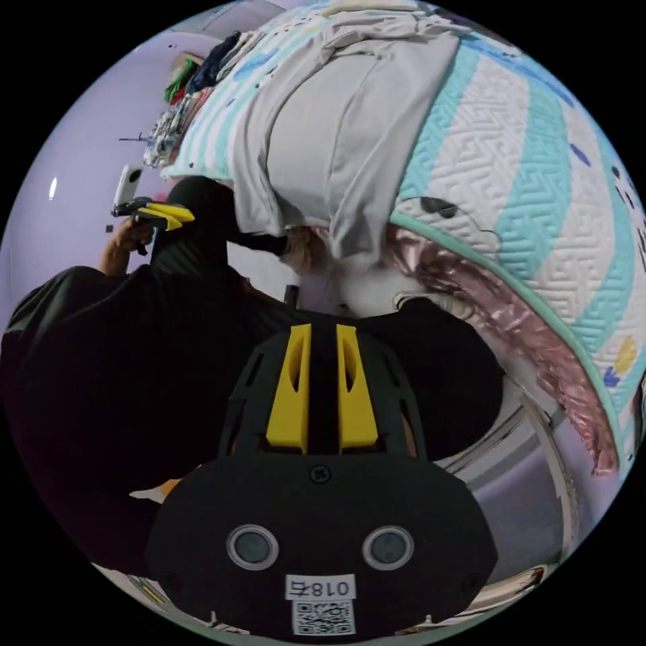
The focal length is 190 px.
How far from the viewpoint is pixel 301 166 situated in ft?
0.765

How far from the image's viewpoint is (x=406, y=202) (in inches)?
7.21

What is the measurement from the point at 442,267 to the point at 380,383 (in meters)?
0.305

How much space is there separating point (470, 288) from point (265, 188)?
1.414 feet

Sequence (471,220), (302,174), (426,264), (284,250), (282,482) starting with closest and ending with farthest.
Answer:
(282,482), (471,220), (302,174), (426,264), (284,250)

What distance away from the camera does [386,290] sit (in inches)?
30.06

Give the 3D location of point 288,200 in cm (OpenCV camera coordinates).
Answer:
(-7.3, -26.1, 32.6)

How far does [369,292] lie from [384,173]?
649mm

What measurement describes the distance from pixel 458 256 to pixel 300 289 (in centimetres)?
87.1

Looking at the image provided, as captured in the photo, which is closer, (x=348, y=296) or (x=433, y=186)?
(x=433, y=186)

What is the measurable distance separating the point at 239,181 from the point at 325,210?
0.773 ft

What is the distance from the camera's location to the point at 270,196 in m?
0.321

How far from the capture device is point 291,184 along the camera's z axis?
274mm

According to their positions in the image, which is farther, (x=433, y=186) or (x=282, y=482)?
(x=433, y=186)

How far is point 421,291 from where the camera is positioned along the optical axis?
2.218ft

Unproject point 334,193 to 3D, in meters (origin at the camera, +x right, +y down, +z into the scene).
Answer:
(0.014, -0.195, 0.228)

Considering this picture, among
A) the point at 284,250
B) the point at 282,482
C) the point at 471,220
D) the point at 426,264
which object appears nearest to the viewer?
the point at 282,482

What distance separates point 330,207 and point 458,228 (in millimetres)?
187

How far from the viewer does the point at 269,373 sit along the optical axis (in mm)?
84

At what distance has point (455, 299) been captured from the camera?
547 mm

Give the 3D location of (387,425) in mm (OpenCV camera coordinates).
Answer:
(24, 35, 63)

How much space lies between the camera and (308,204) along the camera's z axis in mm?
306

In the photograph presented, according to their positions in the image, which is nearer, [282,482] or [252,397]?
[282,482]
